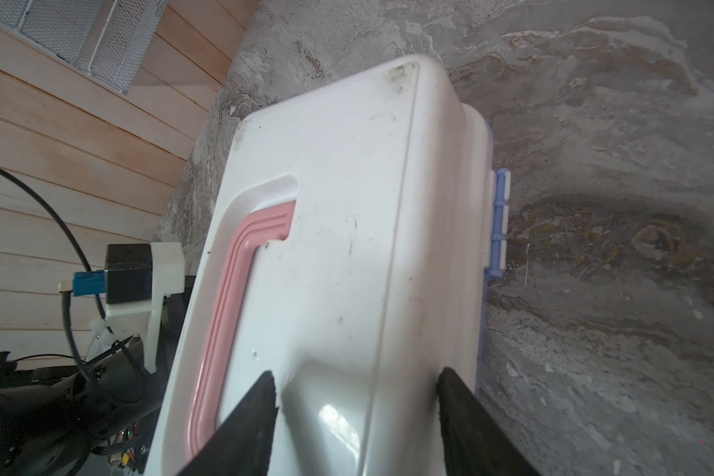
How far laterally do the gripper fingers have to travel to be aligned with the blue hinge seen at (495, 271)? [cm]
right by 7
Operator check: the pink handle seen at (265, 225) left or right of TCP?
left
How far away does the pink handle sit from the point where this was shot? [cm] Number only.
14
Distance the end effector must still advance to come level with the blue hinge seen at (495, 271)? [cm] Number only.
4
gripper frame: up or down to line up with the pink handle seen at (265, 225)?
up
